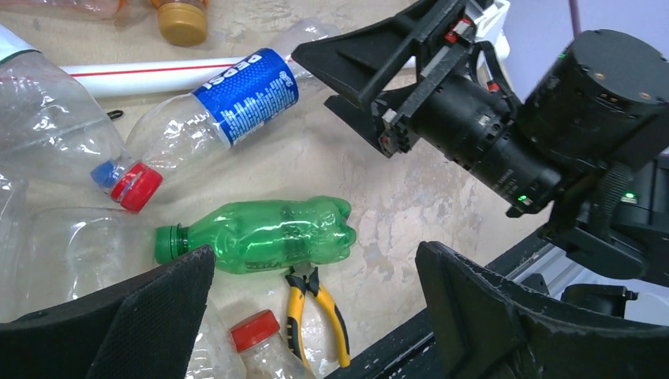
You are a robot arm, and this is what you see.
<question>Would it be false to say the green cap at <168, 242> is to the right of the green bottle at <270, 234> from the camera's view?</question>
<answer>yes</answer>
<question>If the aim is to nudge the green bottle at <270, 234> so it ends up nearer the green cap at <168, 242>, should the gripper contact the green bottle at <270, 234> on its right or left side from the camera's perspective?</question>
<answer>right</answer>
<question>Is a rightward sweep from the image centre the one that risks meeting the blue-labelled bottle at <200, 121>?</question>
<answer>no</answer>
